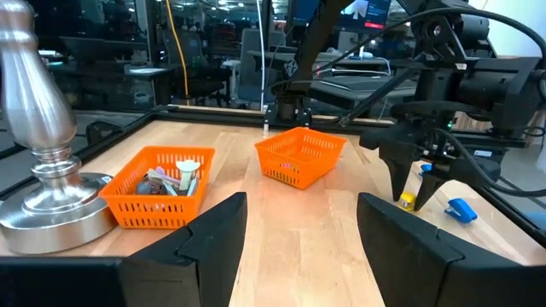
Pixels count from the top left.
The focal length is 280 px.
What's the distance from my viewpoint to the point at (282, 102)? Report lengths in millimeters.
737 mm
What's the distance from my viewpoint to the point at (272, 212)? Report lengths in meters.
0.405 m
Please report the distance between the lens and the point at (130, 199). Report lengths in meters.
0.317 m
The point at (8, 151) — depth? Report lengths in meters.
2.423 m
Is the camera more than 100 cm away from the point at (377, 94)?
no
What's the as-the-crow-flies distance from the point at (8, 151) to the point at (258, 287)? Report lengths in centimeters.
318.6 cm
